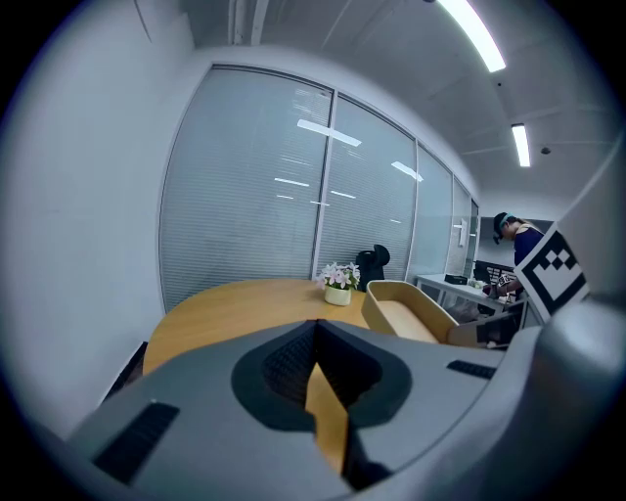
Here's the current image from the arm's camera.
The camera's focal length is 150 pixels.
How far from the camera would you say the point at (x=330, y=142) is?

Close to 94.3 centimeters.

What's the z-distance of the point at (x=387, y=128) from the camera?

The point at (x=387, y=128) sits about 110.6 centimeters away.

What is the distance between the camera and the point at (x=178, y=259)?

The point at (x=178, y=259) sits about 73.7 centimeters away.

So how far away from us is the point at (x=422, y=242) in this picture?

The point at (x=422, y=242) sits about 146.3 centimeters away.

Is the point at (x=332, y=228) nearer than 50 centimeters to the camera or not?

no

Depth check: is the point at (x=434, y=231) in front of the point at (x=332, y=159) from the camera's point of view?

no

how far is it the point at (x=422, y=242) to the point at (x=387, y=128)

The distance is about 126.1 centimeters.

